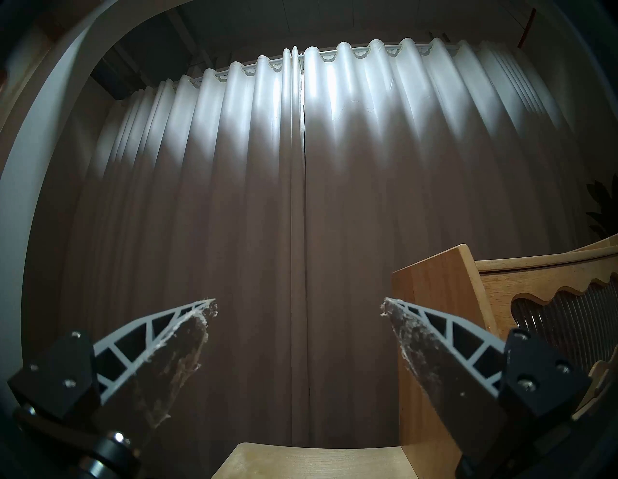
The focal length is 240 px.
Looking at this photo, what's the depth of the point at (311, 292)? 114.3 cm or so.
What's the z-distance of the point at (488, 151) from the camera? Estimated at 122.6 cm.
depth check: the point at (466, 304) vs the point at (487, 226), which is farther The point at (487, 226) is further.
Depth reading at the point at (485, 255)? That's 105.4 cm.
